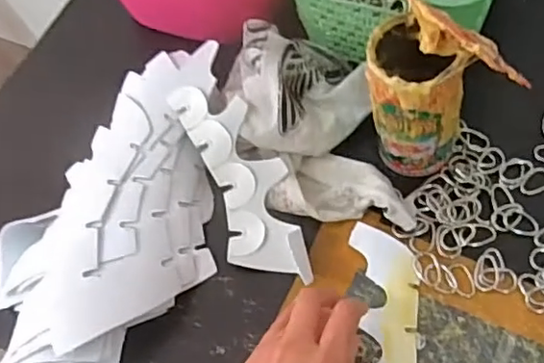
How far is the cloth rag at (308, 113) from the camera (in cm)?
49.1
